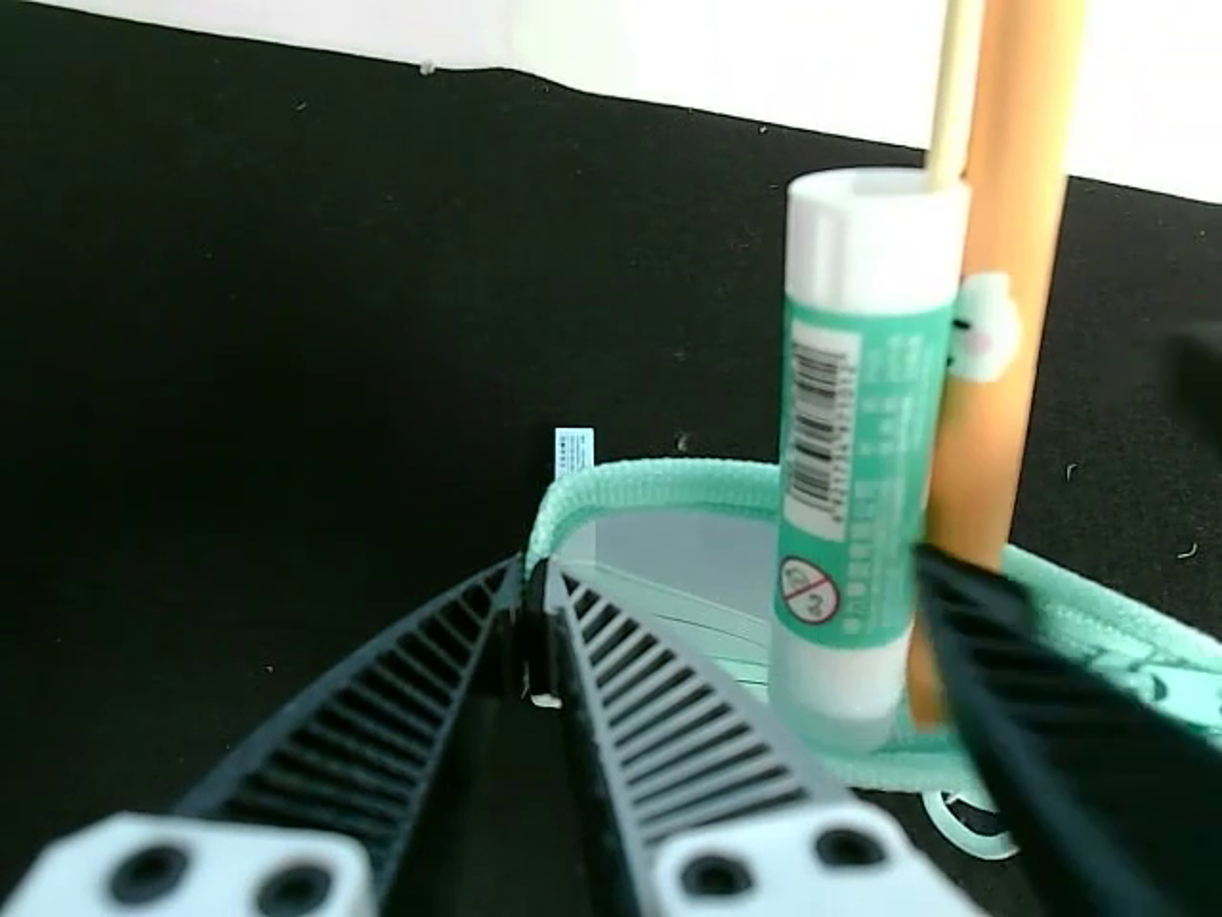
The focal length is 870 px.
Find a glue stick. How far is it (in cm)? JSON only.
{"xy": [871, 234], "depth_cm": 11.1}
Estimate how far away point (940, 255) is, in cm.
11.4
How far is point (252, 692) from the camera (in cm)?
28.0
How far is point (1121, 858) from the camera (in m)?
0.077
